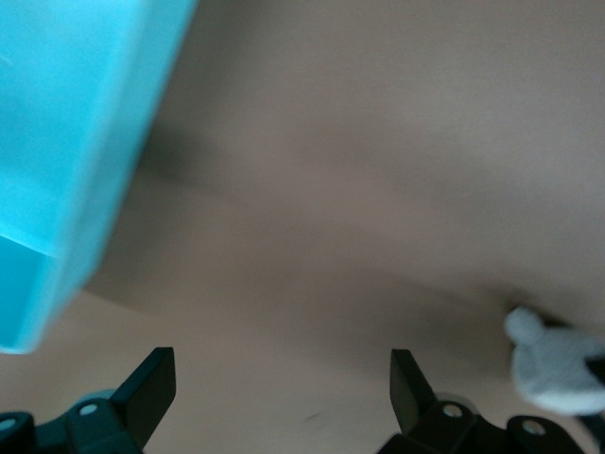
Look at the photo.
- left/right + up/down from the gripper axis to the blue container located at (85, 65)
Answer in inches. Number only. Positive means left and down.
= +6.3, -7.0
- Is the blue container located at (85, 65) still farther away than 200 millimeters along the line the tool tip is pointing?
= Nope.
